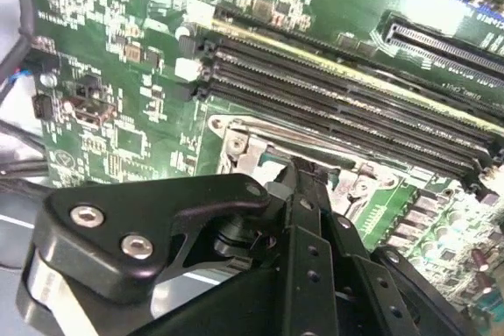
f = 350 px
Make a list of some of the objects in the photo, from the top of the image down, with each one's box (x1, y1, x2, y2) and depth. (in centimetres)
1. black cable: [0, 119, 46, 155]; 21.6 cm
2. black cable: [0, 125, 44, 147]; 22.1 cm
3. black cable: [0, 160, 48, 180]; 22.4 cm
4. black cable: [0, 178, 53, 200]; 24.6 cm

